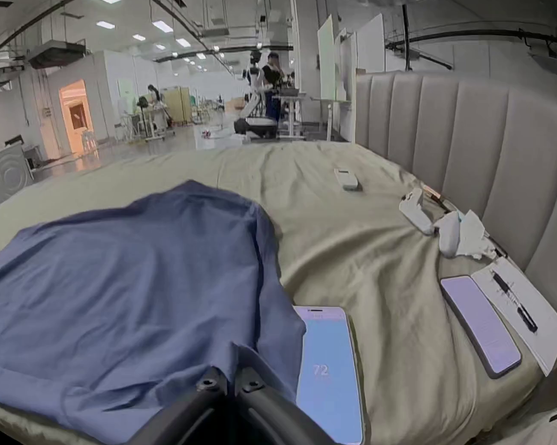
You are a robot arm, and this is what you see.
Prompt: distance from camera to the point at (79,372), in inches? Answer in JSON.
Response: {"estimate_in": 5.9}

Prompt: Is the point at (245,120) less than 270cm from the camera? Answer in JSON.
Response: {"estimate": false}

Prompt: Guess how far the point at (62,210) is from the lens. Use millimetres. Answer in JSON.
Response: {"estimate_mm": 518}

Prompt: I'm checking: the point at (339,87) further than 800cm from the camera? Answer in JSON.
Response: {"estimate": false}

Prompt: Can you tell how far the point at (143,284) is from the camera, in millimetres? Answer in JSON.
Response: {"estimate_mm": 275}

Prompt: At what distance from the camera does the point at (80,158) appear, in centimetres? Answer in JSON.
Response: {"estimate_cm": 447.8}

